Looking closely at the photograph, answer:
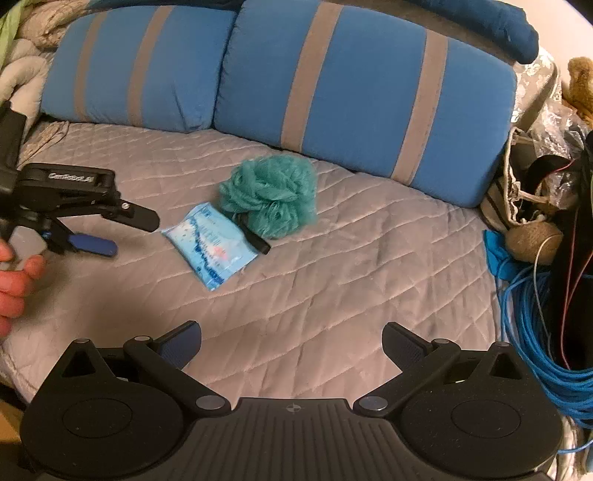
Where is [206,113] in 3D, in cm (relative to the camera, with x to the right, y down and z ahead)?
(-17.9, -29.4, 49.9)

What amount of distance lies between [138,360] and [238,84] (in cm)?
52.1

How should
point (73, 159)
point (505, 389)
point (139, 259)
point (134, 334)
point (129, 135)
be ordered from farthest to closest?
point (129, 135), point (73, 159), point (139, 259), point (134, 334), point (505, 389)

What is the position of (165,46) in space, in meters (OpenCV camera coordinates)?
(-0.266, -0.439, 0.409)

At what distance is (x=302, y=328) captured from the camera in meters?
0.260

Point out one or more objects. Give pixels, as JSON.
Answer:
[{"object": "plush toy", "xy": [578, 85]}]

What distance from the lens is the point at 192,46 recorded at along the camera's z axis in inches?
16.46

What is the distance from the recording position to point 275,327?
25.8cm

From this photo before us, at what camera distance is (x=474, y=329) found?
28.1 centimetres

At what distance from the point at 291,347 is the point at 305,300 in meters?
0.057

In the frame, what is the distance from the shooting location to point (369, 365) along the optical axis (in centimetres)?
23.9

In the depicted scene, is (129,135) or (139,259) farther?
(129,135)

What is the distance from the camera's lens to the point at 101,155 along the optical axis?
1.434ft

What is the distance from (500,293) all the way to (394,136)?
1.015ft

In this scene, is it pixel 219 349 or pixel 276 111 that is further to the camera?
pixel 276 111

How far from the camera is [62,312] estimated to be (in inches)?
8.61

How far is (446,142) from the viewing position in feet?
1.307

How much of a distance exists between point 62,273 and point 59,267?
0.044 ft
